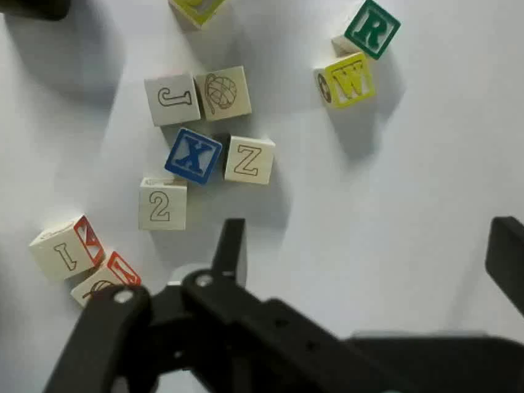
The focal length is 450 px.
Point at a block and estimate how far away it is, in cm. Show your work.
Location: (252, 151)
Endpoints: (226, 157), (272, 163)
Size in pixels = sqrt((272 - 226)^2 + (163 - 157)^2) = 46 px
True size: about 3.1 cm
Depth = focal length * true size / size in pixels = 450 * 3.1 / 46 = 30.3 cm
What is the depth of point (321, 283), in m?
0.36
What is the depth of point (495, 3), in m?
0.34
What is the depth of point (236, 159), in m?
0.30
